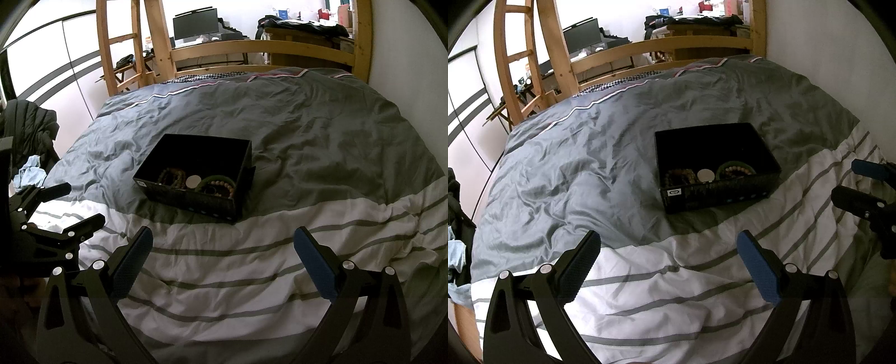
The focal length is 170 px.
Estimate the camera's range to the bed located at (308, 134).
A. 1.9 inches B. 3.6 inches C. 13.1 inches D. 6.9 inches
C
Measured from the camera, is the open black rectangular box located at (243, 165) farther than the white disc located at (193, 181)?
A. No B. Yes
A
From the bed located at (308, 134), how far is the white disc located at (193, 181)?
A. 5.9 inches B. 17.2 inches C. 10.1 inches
C
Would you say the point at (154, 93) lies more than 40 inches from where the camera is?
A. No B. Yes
A
